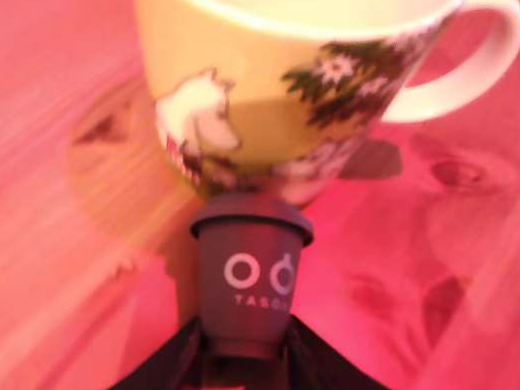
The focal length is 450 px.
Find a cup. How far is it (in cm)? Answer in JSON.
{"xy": [272, 78], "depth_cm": 10.0}
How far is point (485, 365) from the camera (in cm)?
14.4
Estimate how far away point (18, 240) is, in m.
0.149
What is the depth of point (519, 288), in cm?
15.8
